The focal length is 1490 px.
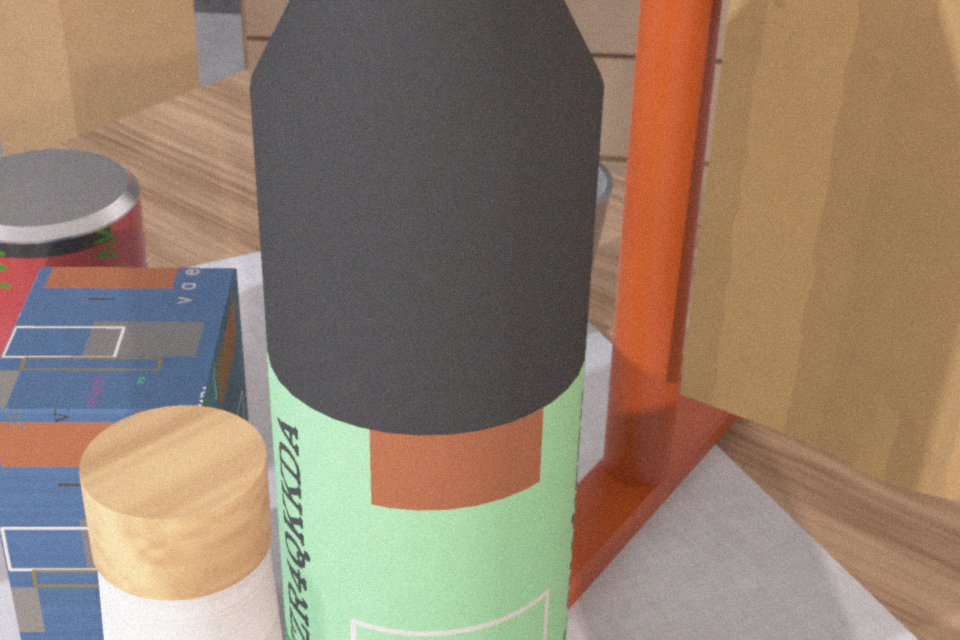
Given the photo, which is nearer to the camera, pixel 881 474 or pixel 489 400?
pixel 489 400

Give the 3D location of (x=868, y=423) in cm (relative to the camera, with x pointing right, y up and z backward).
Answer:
(12.9, -3.4, -49.5)

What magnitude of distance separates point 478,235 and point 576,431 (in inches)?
3.42

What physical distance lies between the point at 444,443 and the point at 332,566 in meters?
0.06

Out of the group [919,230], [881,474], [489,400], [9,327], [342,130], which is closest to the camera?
[342,130]

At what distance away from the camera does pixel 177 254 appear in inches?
29.97

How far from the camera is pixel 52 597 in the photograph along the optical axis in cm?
44.7

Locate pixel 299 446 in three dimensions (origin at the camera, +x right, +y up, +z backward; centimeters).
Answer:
(-4.8, -3.4, -39.6)

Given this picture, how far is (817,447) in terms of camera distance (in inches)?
24.97

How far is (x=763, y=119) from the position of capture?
474 mm

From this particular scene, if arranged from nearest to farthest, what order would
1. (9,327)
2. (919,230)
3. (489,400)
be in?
(489,400) < (919,230) < (9,327)

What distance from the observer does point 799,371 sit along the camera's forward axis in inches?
19.97

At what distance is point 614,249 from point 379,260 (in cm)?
43.7

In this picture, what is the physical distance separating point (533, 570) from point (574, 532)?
5.86 inches

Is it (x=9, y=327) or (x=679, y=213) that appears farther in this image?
(x=9, y=327)

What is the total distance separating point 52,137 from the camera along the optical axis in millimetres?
2035

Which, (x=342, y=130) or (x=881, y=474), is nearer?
(x=342, y=130)

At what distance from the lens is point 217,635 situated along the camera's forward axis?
0.25m

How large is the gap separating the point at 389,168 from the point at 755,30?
17.5 centimetres

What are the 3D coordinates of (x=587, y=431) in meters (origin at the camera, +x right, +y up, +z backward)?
(0.046, -0.048, -0.637)

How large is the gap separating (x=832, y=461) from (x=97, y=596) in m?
0.32

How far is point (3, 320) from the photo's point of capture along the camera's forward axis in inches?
22.55

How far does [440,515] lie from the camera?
38.9 cm
